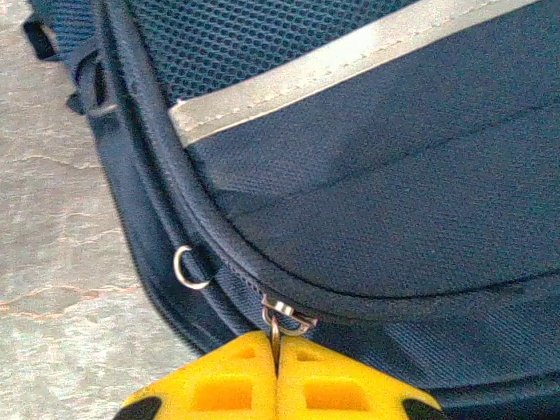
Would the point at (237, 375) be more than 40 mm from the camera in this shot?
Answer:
yes
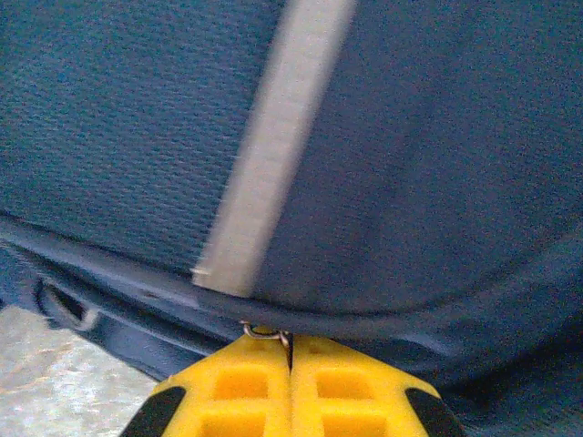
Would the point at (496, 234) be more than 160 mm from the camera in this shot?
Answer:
no
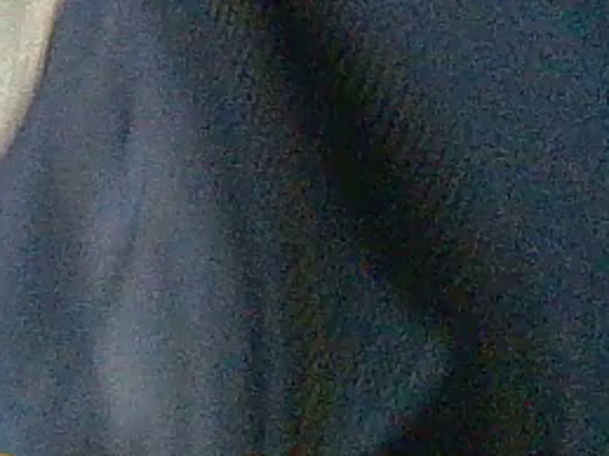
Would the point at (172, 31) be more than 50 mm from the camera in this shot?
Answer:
yes
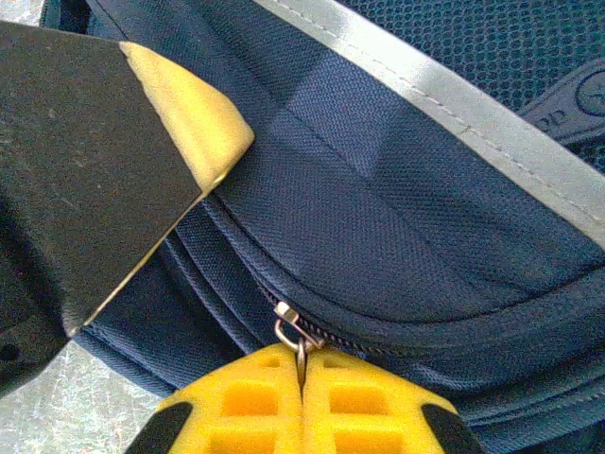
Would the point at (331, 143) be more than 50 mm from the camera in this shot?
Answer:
yes
